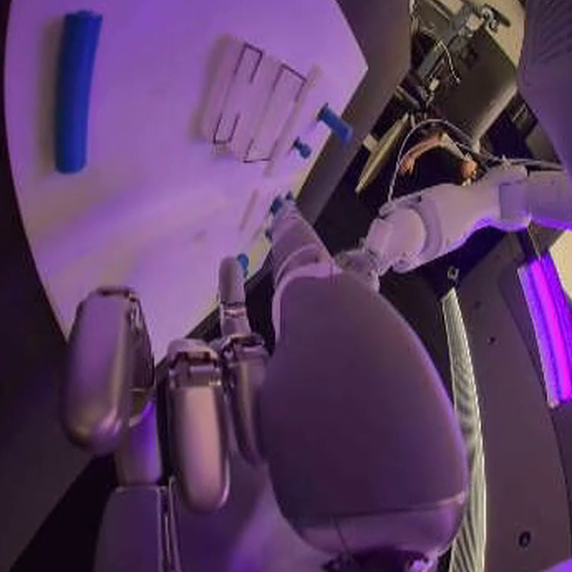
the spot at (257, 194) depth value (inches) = 10.5
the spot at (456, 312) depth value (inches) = 86.6
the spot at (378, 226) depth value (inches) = 14.6
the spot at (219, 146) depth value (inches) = 6.3
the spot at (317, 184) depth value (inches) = 20.0
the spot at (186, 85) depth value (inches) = 4.0
